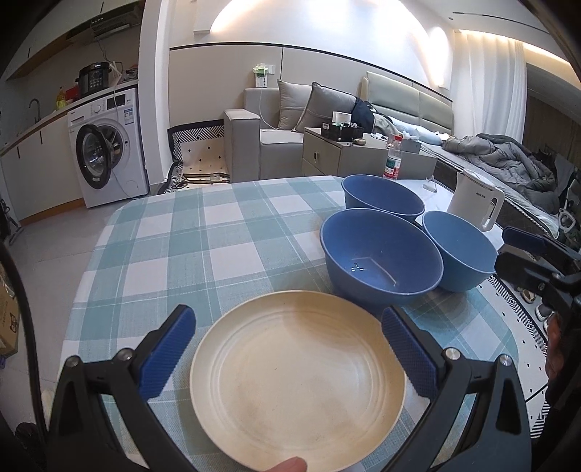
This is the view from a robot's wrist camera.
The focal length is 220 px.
[request] How distant is the checked tablecloth at (188, 251) from the spot at (305, 182), in mm? Tell me briefly.
[reply] 383 millimetres or so.
[request] How distant is the spot at (346, 346) from the spot at (394, 124), in mm? Tell me briefly.
[reply] 2093 millimetres or so.
[request] How distant is the spot at (181, 162) from the spot at (468, 305), in mm? Tell me briefly.
[reply] 2270 millimetres or so.
[request] How distant is the spot at (271, 418) from the spot at (399, 300), in mm? Tell me briefly.
[reply] 175 millimetres or so.
[request] Depth of the checked tablecloth at (188, 251) from the viewer, in mm? Tell me briefly.
[reply] Maybe 352 millimetres.
[request] Camera-to-spot at (271, 418) range, in mm? Tell me briefly.
[reply] 161 millimetres from the camera.
